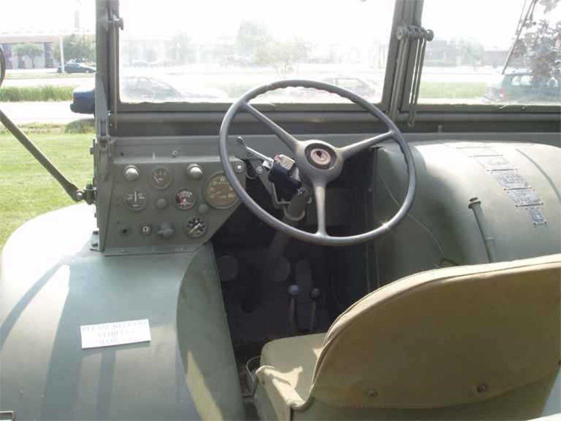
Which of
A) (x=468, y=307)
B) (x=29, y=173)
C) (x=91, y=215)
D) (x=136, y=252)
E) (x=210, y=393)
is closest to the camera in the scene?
(x=468, y=307)

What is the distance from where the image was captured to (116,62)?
2.34m

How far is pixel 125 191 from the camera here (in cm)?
224

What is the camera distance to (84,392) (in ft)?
5.64

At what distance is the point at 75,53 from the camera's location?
2605mm

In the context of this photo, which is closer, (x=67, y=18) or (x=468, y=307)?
(x=468, y=307)

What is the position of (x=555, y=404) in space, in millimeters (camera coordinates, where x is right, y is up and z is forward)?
(722, -508, 1645)

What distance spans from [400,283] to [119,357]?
903 millimetres

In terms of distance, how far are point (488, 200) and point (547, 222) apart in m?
0.21

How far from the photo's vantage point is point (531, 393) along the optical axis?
165cm

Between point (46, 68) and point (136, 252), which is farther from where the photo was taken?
point (46, 68)

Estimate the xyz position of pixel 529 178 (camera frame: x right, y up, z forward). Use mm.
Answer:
(901, 117, 2264)

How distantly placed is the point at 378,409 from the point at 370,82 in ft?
5.11

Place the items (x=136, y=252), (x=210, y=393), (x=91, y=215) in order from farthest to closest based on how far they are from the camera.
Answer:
(x=91, y=215), (x=136, y=252), (x=210, y=393)

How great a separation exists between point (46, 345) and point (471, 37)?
212cm

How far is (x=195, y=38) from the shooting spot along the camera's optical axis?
8.09 feet

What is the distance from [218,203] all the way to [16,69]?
102 centimetres

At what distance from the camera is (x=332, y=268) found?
3.04m

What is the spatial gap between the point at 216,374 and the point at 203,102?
3.79ft

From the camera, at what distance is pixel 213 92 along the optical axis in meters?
2.57

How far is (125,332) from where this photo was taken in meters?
1.87

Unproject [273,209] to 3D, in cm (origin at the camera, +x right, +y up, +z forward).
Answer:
(-3, 0, 275)
